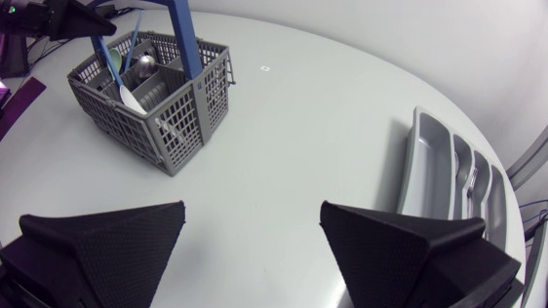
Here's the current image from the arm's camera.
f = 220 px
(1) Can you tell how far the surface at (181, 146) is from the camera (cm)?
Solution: approx. 25.3cm
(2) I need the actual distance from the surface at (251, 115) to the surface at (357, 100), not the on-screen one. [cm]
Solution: approx. 21.4cm
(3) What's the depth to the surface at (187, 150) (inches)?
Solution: approx. 10.7in
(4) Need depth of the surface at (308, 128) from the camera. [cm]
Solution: approx. 34.9cm
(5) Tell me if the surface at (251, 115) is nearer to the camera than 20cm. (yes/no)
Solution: no
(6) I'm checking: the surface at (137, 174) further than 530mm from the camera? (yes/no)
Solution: no
